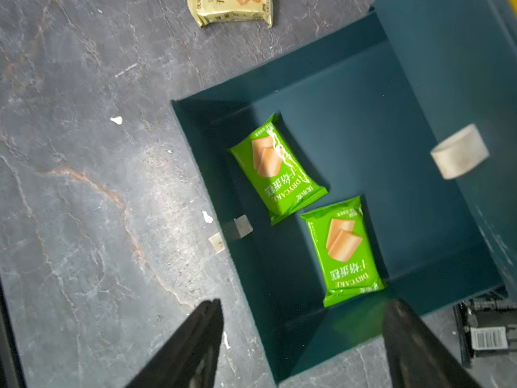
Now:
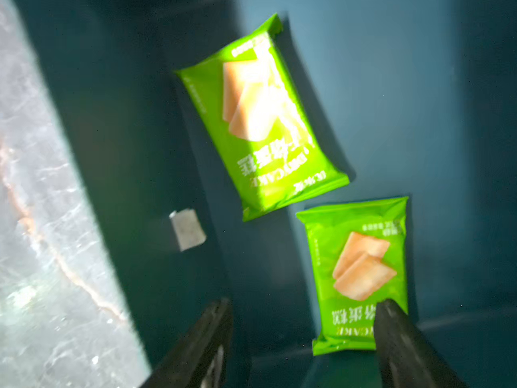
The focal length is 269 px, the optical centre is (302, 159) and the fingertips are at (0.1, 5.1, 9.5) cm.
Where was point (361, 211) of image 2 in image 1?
[336, 206]
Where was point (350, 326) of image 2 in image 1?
[343, 280]
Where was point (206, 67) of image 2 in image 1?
[243, 144]
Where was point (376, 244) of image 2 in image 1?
[346, 223]
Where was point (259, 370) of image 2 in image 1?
[291, 330]
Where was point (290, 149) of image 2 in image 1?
[291, 177]
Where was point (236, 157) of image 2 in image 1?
[263, 187]
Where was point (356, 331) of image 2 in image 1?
[347, 283]
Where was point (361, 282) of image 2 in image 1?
[343, 248]
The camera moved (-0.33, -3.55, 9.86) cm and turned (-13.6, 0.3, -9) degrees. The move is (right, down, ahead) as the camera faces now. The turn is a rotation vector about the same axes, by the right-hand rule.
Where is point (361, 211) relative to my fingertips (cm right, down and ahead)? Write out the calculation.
In image 1: (336, 206)
Lens distortion: small
With the camera's turn undone = (336, 206) rotated by (13.6, -0.3, 9) degrees = (331, 146)
Shift in y = 146 − 211 = -65 px
Pixels from centre = 146 − 159 = -13 px
Depth = (focal length × move down − pixels from centre × move ahead) ÷ shift = (269 × (-3.55) − (-13) × 9.86) ÷ (-65) = (-954.95 − (-128.18)) ÷ (-65) = -826.77 ÷ (-65) = 12.7 cm
Right of the camera ≈ 2.8 cm
Down from the camera ≈ 2.3 cm
Offset = (right, down, depth) − fingertips = (2.8, 2.3, 12.7) − (0.1, 5.1, 9.5) = (2.7, -2.8, 3.2) cm
Would closing now pinch that exact spot? no
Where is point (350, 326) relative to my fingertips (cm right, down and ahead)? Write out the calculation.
In image 1: (343, 280)
Lens distortion: small
With the camera's turn undone = (343, 280) rotated by (13.6, -0.3, 9) degrees = (325, 214)
Shift in y = 214 − 326 = -112 px
Pixels from centre = 214 − 159 = 55 px
Depth = (focal length × move down − pixels from centre × move ahead) ÷ shift = (269 × (-3.55) − 55 × 9.86) ÷ (-112) = (-954.95 − 542.3) ÷ (-112) = -1497.25 ÷ (-112) = 13.4 cm
Right of the camera ≈ 2.4 cm
Down from the camera ≈ 7.8 cm
Offset = (right, down, depth) − fingertips = (2.4, 7.8, 13.4) − (0.1, 5.1, 9.5) = (2.3, 2.7, 3.9) cm
Would closing now pinch that exact spot? no
